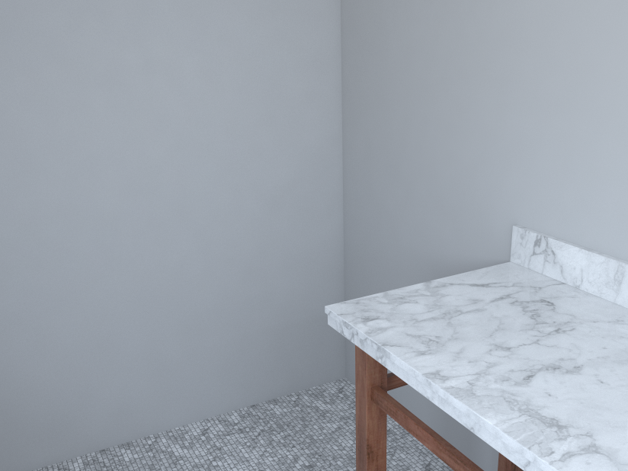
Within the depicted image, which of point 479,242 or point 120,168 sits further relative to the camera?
point 120,168

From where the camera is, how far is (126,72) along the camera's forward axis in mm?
2295

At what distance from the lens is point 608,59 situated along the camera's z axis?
160 centimetres

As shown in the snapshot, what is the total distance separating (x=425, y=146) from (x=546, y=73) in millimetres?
567

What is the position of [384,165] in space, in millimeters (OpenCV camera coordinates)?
(261, -261, 2512)

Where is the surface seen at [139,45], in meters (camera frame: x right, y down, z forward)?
(-0.59, -0.64, 2.29)

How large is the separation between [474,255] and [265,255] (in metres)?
0.92

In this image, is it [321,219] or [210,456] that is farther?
[321,219]

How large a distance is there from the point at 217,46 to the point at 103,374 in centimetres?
128

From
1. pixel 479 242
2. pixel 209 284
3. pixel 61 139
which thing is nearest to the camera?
pixel 479 242

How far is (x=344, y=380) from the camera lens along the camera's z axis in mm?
3061

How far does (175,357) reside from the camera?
2.65 metres

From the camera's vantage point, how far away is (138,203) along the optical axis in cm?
243

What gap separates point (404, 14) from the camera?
226cm

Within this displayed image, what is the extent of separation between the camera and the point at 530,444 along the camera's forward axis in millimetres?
1121

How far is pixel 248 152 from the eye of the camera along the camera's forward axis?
8.46ft

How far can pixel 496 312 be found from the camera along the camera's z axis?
163 cm

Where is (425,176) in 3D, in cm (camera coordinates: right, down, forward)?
(38, -20, 230)

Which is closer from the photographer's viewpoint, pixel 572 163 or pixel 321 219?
pixel 572 163

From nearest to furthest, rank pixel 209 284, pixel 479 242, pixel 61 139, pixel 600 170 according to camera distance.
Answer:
pixel 600 170, pixel 479 242, pixel 61 139, pixel 209 284

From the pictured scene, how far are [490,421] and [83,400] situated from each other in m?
1.80

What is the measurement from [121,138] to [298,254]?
2.82 feet

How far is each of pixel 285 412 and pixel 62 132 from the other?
1417 millimetres
